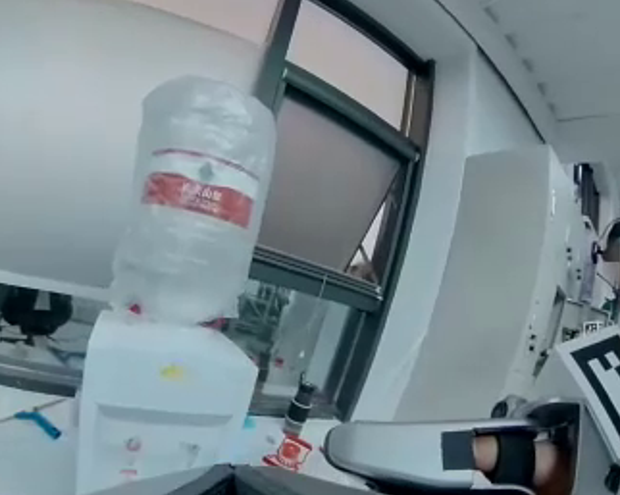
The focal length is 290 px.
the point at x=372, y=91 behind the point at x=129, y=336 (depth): 127 cm
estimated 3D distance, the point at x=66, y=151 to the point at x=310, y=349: 154 cm
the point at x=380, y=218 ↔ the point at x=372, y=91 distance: 71 cm
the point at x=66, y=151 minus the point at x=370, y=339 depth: -70 cm
